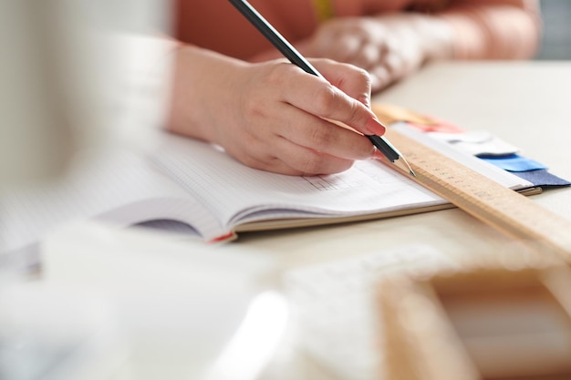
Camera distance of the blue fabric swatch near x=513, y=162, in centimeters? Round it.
68 centimeters
